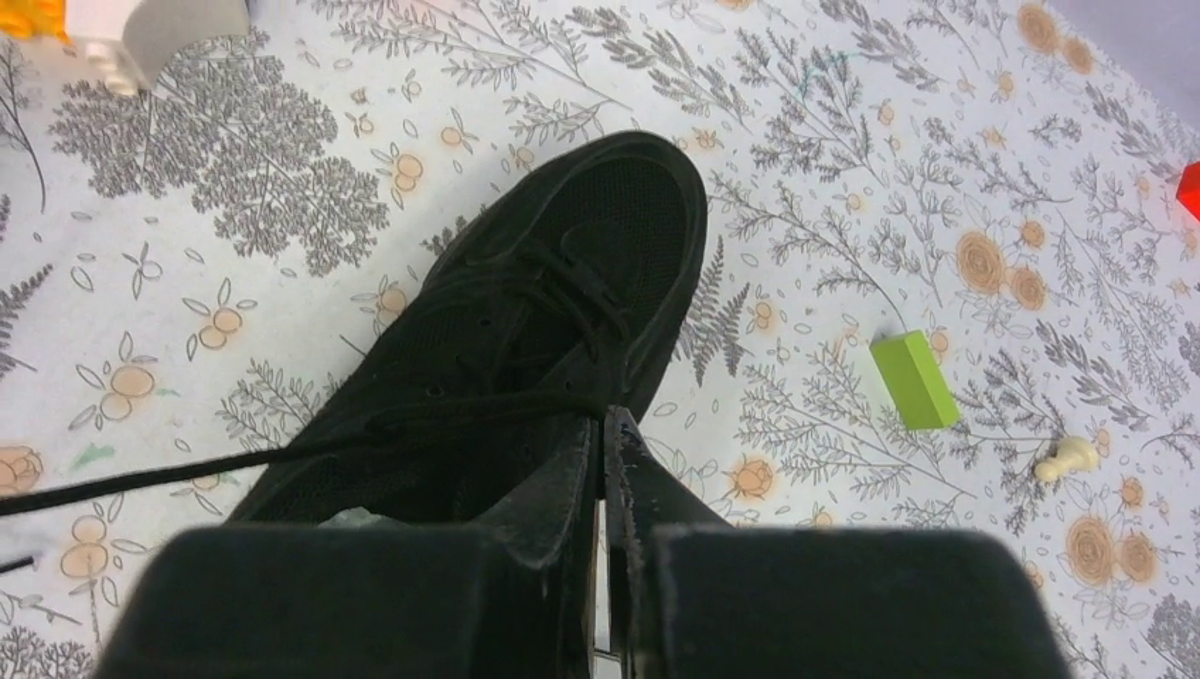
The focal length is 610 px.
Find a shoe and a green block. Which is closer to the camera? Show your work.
Shoe: at (527, 343), depth ≈ 19.9 cm
Green block: at (906, 361), depth ≈ 31.3 cm
Comparison: 19.9 < 31.3
Answer: shoe
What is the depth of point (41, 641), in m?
0.20
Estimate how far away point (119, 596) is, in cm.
20.6
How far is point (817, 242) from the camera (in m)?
0.33
